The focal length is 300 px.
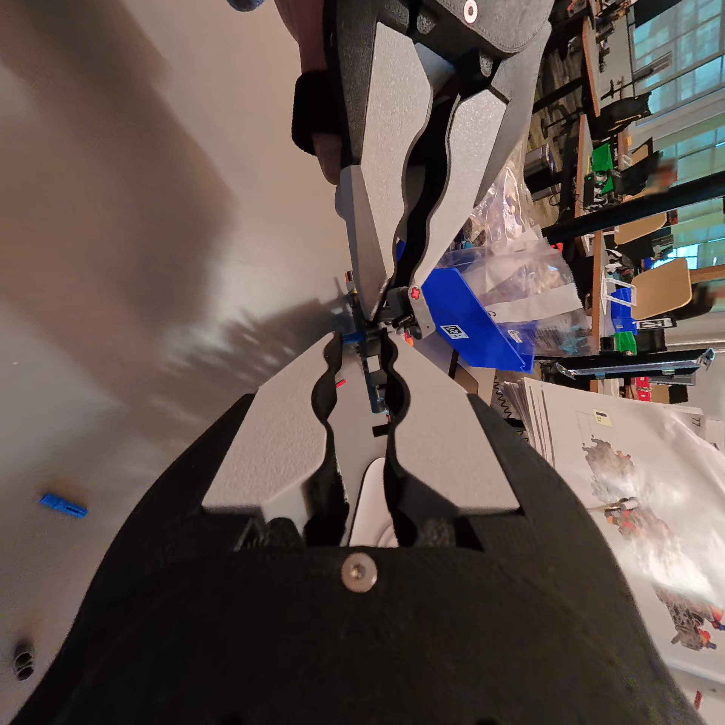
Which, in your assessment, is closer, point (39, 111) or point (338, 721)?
point (338, 721)

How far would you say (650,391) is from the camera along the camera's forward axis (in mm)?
3538

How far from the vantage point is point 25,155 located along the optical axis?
0.587 feet

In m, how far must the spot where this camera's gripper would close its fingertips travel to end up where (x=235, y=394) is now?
0.159

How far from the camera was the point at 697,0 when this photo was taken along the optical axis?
412.7 centimetres

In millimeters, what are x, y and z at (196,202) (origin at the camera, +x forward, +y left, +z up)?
(244, 134, 129)

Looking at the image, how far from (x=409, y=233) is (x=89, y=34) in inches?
10.33

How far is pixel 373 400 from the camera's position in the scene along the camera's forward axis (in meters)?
0.159

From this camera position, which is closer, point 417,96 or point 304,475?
point 304,475

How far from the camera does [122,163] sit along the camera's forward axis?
21.2 centimetres

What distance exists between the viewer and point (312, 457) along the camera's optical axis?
7.3 centimetres

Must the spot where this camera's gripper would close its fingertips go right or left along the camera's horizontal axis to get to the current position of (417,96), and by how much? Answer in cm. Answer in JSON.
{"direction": "right", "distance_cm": 2.0}

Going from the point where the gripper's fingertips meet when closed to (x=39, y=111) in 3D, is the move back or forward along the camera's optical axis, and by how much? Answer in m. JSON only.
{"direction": "forward", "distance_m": 0.031}

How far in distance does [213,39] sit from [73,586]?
0.422 metres

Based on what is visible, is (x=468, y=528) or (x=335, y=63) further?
(x=335, y=63)

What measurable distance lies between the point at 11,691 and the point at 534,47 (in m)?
0.407

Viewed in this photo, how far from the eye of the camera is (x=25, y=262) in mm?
177

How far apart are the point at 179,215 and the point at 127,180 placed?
0.115 feet

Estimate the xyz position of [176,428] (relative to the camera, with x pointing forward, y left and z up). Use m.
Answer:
(0.228, 0.140, -0.050)

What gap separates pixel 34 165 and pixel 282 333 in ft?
0.614

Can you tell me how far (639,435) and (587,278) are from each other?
1.943 m

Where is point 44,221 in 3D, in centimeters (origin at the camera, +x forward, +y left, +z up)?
(18.4, 19.2, 8.5)

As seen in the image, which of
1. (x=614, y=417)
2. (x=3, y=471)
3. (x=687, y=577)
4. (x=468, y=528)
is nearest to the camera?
(x=468, y=528)

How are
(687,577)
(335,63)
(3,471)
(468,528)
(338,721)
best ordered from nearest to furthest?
(338,721) < (468,528) < (335,63) < (3,471) < (687,577)

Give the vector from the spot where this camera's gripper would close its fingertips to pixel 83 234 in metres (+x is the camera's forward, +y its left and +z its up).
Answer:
(0.043, 0.180, 0.068)

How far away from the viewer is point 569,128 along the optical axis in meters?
3.993

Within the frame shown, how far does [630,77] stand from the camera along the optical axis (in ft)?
13.556
